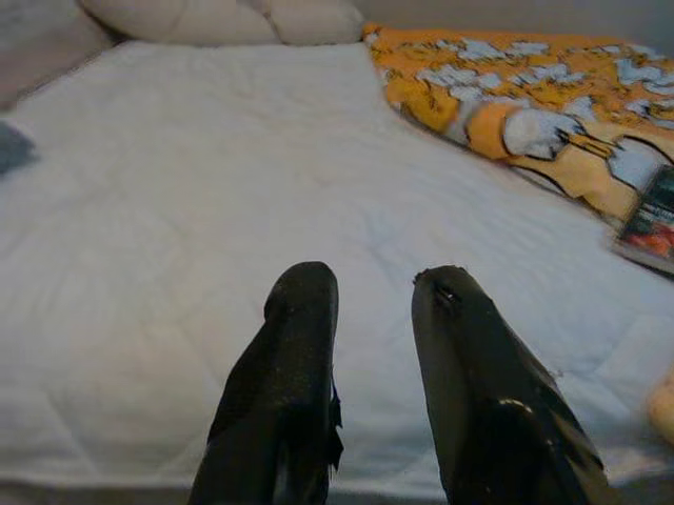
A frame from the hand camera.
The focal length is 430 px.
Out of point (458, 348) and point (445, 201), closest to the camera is point (458, 348).
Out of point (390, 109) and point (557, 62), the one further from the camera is point (557, 62).
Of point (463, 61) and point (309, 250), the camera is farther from point (463, 61).
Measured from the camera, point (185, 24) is 1.112 m away.
